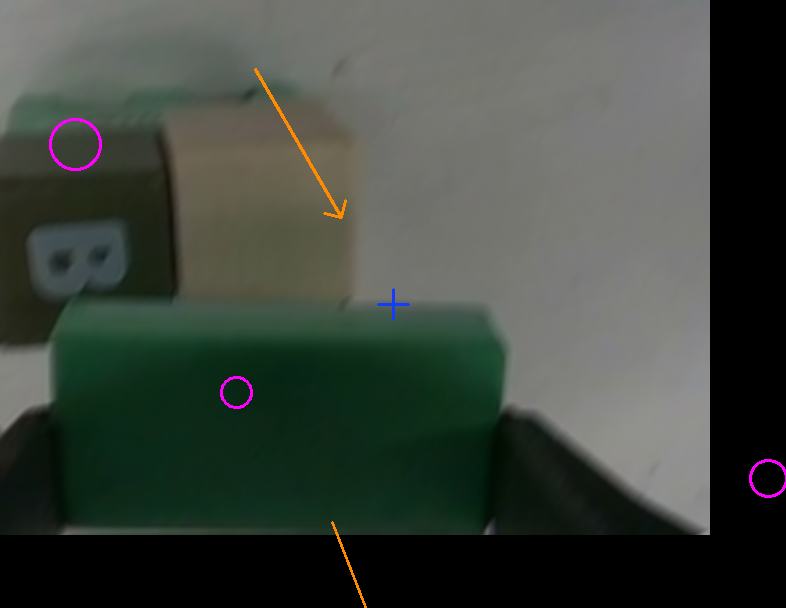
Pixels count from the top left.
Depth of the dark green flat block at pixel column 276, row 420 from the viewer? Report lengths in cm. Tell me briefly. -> About 13.7 cm from the camera.
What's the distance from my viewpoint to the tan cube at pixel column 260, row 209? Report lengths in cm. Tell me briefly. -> Estimated at 17.1 cm.
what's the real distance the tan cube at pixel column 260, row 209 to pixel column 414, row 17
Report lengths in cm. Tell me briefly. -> ~7.6 cm
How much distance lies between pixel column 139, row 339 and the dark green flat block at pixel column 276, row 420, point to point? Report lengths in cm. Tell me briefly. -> approx 2.0 cm
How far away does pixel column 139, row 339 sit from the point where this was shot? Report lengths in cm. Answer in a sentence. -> That's 13.2 cm.
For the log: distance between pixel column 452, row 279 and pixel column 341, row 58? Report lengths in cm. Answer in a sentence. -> I get 6.0 cm.
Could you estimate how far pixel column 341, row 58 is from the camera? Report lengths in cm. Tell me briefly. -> Maybe 22.6 cm.
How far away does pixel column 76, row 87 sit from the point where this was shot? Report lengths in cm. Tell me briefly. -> 21.4 cm or so.
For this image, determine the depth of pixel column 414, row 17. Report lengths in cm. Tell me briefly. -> Maybe 22.7 cm.
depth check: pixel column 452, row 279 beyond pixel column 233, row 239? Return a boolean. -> true
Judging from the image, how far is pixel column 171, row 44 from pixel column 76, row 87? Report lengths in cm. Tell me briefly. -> roughly 2.1 cm
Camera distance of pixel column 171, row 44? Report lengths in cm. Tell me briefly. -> About 21.5 cm from the camera.
